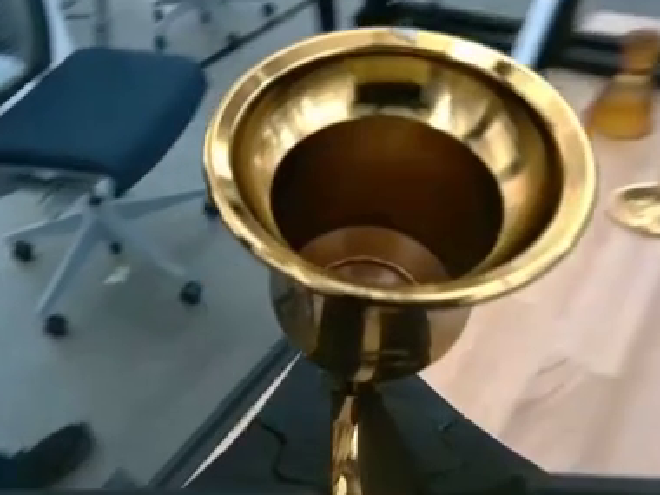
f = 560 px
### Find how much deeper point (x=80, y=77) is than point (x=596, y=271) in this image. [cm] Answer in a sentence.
How much farther point (x=80, y=77) is than point (x=596, y=271) from the camera: 97.2 cm.

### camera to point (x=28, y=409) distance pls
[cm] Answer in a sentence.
The estimated depth of point (x=28, y=409) from the camera is 133.3 cm.

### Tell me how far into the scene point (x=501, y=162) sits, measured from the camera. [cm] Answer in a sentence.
Point (x=501, y=162) lies at roughly 9.2 cm from the camera.

